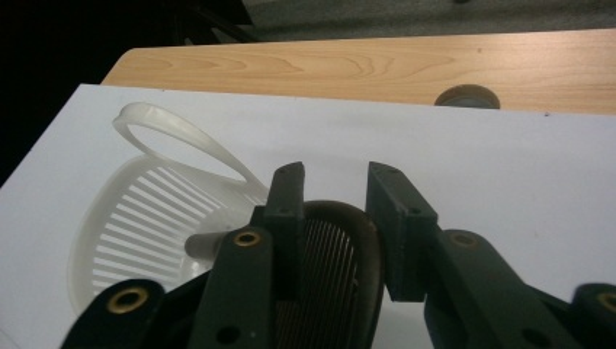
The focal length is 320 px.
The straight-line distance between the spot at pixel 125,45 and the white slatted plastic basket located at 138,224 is 126cm.
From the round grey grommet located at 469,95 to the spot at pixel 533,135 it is 8cm.
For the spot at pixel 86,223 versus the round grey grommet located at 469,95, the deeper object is the round grey grommet located at 469,95.
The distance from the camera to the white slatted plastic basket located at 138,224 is 22cm.
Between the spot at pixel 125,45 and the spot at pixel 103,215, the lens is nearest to the spot at pixel 103,215.
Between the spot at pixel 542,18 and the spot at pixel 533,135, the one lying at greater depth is the spot at pixel 542,18.
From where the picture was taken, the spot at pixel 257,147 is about 30cm away.
